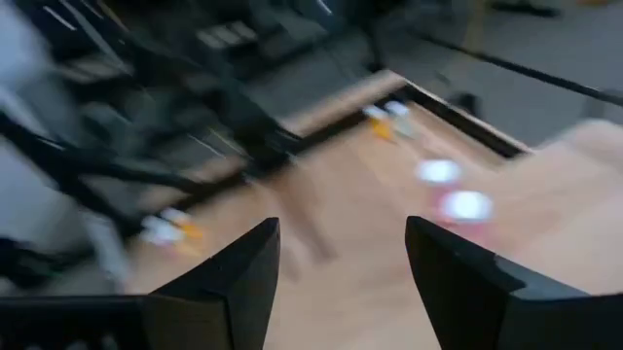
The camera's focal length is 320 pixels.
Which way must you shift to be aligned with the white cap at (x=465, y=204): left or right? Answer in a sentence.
Measured against the claw, the white cap at (x=465, y=204) lies right.
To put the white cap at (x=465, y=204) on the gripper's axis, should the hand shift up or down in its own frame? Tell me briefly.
It's down in the gripper's frame.
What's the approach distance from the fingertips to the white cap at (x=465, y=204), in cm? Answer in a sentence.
For the fingertips to be even with the white cap at (x=465, y=204), the arm must advance 11.0 centimetres.
